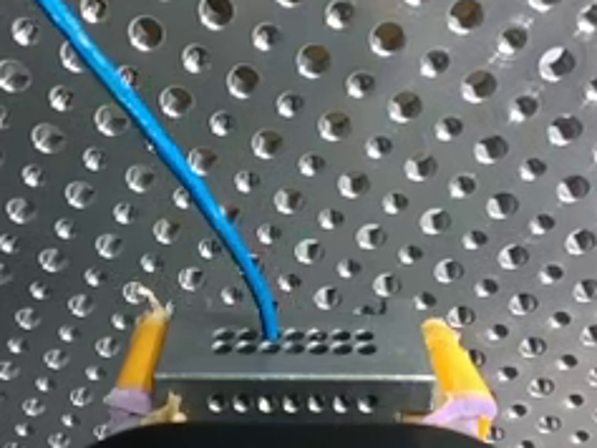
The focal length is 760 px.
nearer to lens (point (333,263) / point (31,59)): point (31,59)
the perforated counter at (565,159) depth value: 216 mm
point (283,144) range from camera: 217 mm
